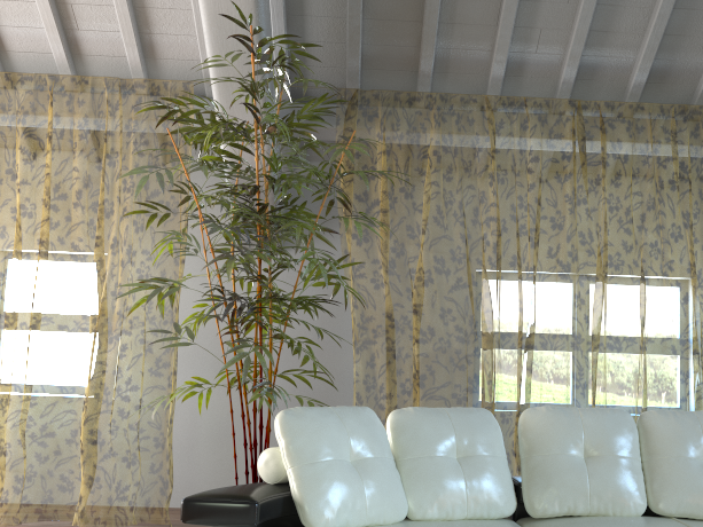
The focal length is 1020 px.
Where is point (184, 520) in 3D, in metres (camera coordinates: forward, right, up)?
(3.25, -0.52, -0.80)

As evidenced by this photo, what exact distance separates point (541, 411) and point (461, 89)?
108 inches

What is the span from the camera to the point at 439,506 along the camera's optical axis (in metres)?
3.73

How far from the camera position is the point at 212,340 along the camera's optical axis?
6.75m

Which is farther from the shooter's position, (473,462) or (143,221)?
(143,221)

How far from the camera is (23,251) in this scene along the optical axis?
13.7 meters

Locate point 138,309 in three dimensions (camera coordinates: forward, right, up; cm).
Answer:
(1310, -269, -58)

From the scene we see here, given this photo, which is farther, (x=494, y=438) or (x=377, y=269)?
(x=377, y=269)

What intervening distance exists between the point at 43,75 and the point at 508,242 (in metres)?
6.62

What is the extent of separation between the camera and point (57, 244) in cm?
1363

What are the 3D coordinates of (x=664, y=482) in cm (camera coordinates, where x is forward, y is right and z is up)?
(387, 120, -84)

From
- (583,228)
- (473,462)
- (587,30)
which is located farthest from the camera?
(583,228)

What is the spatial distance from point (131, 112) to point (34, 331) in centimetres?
785

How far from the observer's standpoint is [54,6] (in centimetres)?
573

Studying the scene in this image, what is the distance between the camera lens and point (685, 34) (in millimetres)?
5692

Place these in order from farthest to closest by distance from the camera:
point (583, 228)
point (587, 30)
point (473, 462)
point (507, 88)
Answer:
point (583, 228)
point (507, 88)
point (587, 30)
point (473, 462)

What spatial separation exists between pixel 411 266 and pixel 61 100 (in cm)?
527

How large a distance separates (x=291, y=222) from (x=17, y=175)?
826 centimetres

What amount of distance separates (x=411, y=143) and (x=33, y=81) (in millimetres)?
5381

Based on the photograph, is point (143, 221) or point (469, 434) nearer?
point (469, 434)

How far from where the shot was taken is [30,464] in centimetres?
1313

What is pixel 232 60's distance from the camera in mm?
4845

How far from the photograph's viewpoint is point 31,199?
1375 centimetres
